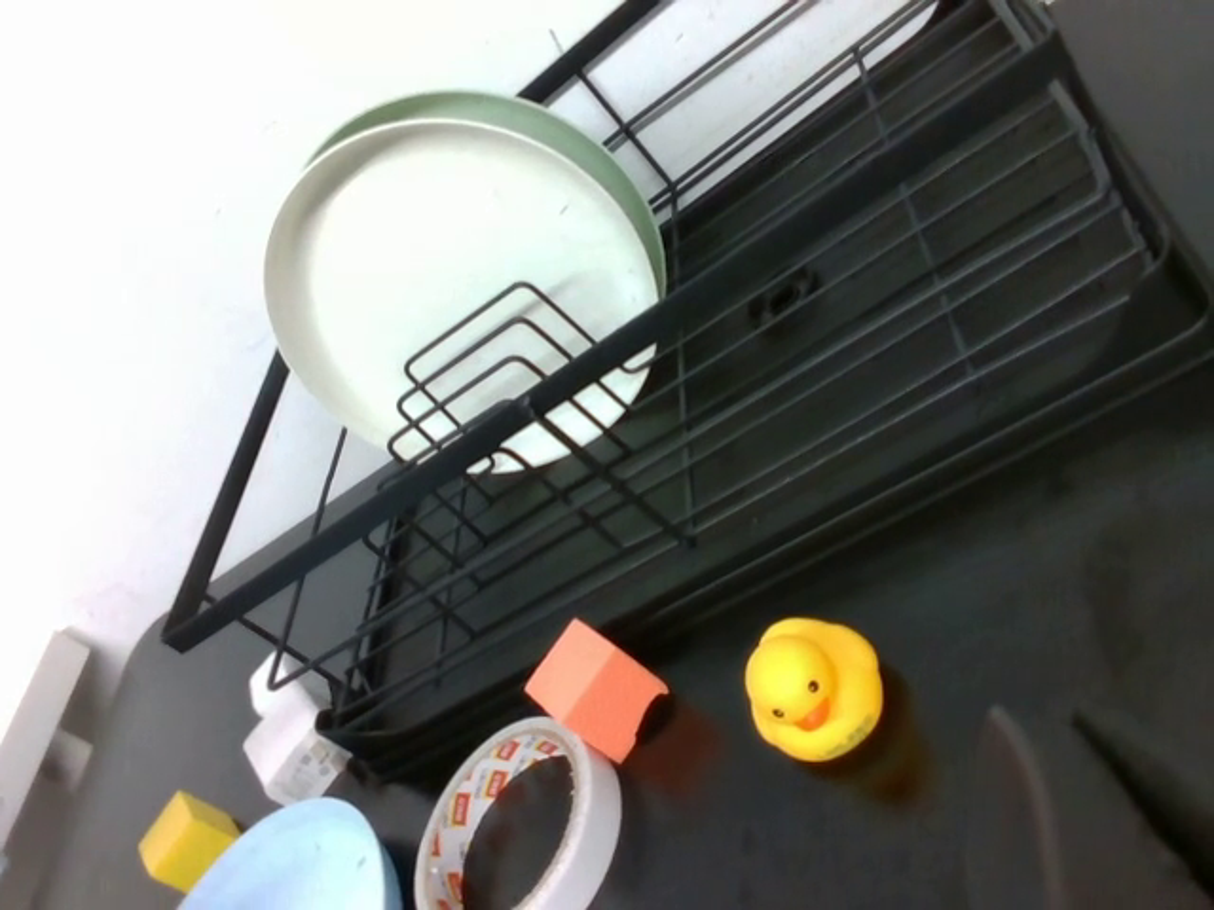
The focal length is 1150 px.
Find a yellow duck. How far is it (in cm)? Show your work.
Location: (810, 668)
Edges: (814, 620), (814, 761)
Size in the image = 761 - 620 = 141 px
Real size ≈ 5.0 cm
Depth = focal length * real size / size in the image = 1150 * 5.0 / 141 = 40.8 cm
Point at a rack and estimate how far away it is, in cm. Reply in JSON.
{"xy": [924, 266], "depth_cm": 51.7}
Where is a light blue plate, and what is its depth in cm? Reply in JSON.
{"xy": [313, 854], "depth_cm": 53.9}
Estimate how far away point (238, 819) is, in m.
0.634
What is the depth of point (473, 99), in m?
0.522
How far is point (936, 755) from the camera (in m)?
0.369
